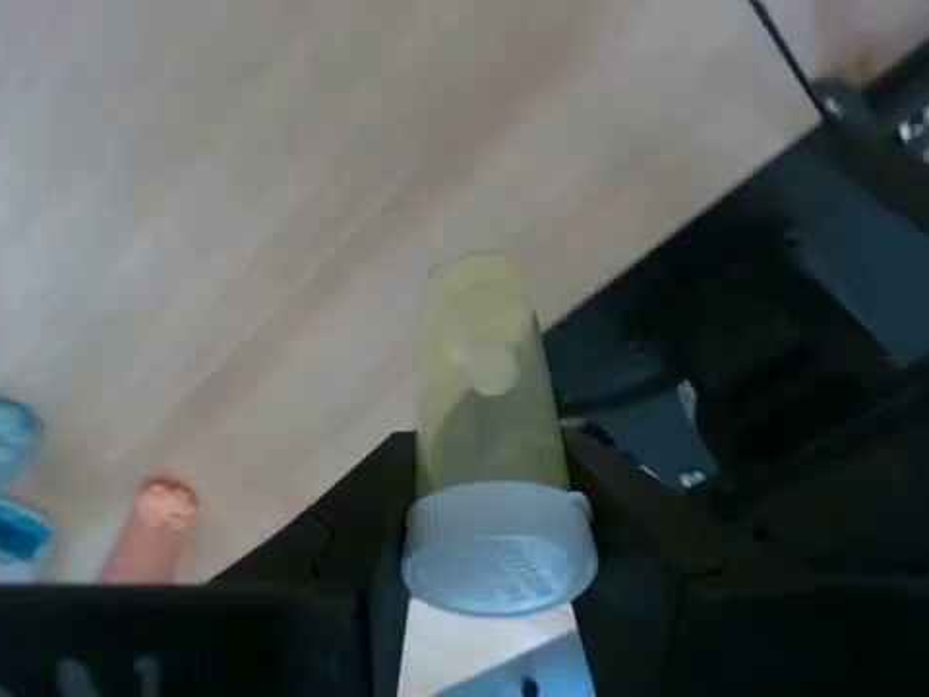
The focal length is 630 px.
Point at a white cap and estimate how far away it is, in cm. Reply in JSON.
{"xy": [500, 552], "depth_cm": 8.1}
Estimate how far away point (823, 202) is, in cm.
18.3
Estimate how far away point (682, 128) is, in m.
0.156
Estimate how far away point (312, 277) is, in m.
0.181
